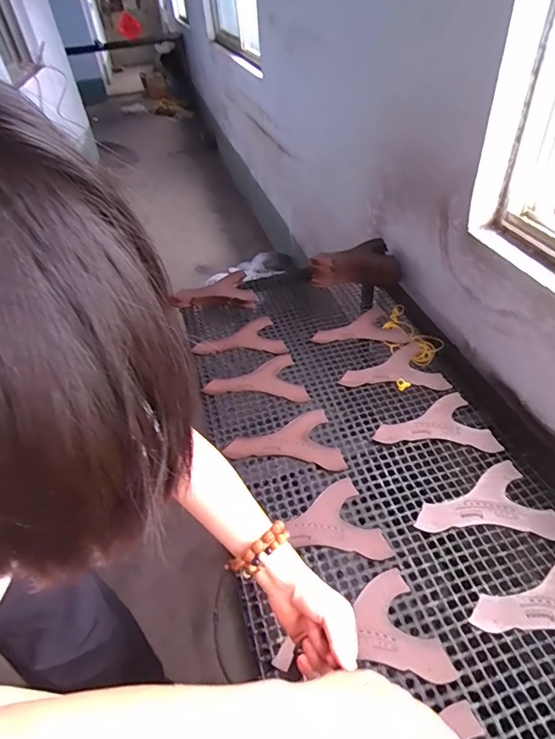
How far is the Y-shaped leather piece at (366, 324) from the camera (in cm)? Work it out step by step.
Endpoints: (311, 339), (409, 339)
True size ≈ 24.3 cm
Size in the image = 409 - 311 = 98 px
Focal length ≈ 440 px
Distance = focal length · true size / size in the image = 440 · 24.3 / 98 = 109.1 cm
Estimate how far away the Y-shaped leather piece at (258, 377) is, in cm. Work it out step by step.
Endpoints: (202, 388), (309, 397)
True size ≈ 23.7 cm
Size in the image = √((309 - 202)² + (397 - 388)²) = 107 px
Distance = focal length · true size / size in the image = 440 · 23.7 / 107 = 97.5 cm
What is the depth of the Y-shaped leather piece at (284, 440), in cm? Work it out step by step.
Endpoints: (222, 450), (347, 466)
True size ≈ 24.1 cm
Size in the image = √((347 - 222)² + (466 - 450)²) = 126 px
Distance = focal length · true size / size in the image = 440 · 24.1 / 126 = 84.2 cm
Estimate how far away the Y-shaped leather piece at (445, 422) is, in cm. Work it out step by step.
Endpoints: (373, 436), (504, 448)
True size ≈ 25.4 cm
Size in the image = √((504 - 373)² + (448 - 436)²) = 132 px
Distance = focal length · true size / size in the image = 440 · 25.4 / 132 = 84.7 cm
